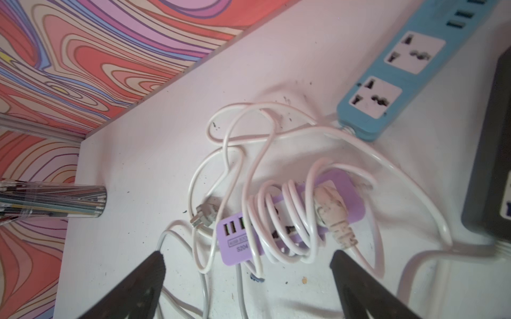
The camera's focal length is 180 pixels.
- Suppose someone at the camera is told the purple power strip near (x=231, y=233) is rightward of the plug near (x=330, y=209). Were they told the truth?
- No.
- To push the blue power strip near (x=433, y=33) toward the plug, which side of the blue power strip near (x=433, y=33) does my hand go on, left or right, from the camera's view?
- Right.
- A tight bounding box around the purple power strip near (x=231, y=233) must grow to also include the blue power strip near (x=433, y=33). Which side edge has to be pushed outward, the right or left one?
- Right.
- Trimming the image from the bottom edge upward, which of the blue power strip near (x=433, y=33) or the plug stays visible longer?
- The blue power strip.
